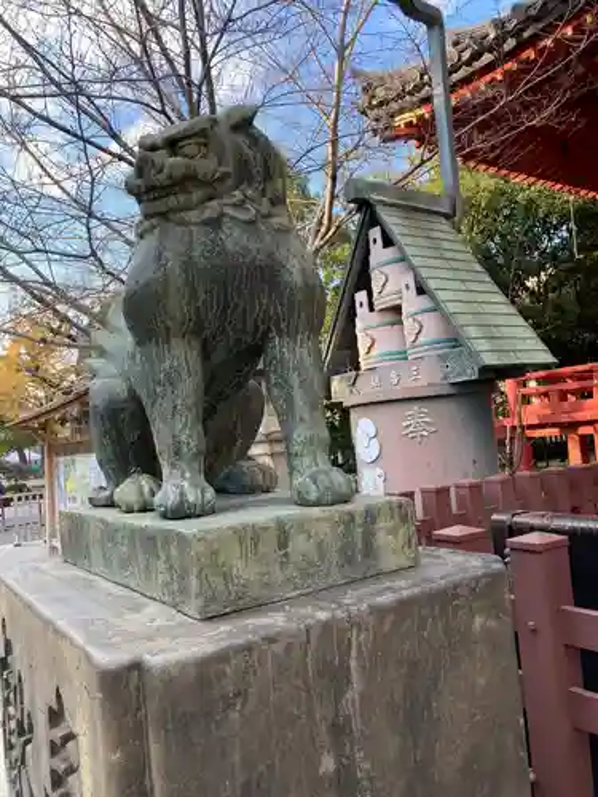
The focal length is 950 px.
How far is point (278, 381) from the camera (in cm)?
275.8
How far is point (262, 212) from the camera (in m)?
2.71
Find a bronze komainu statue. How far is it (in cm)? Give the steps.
Pixel: (209, 330)
Endpoints: (203, 512), (222, 113)
Size in pixels = √((222 - 203)² + (512 - 113)²) = 399 px
Actual size ≈ 112.3 cm
Distance = focal length × actual size / size in pixels = 950 × 112.3 / 399 = 267.4 cm
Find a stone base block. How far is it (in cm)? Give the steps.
Pixel: (243, 549)
Endpoints: (64, 558), (415, 542)
Size in pixels = √((415 - 64)² + (558 - 542)²) = 351 px
Actual size ≈ 91.4 cm
Distance = focal length × actual size / size in pixels = 950 × 91.4 / 351 = 247.4 cm
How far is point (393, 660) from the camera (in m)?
2.42
